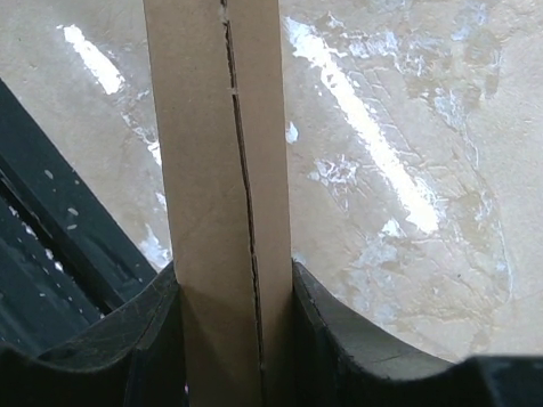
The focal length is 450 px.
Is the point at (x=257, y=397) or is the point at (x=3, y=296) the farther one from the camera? Farther: the point at (x=3, y=296)
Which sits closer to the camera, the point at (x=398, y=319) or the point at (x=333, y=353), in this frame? the point at (x=333, y=353)
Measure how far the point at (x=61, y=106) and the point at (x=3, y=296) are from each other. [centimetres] It comes to 11.7 cm.
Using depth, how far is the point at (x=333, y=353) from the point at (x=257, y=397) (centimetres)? Roughly 5.7 cm in a straight line.
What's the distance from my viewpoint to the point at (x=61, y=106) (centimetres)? Roughly 23.4 cm.
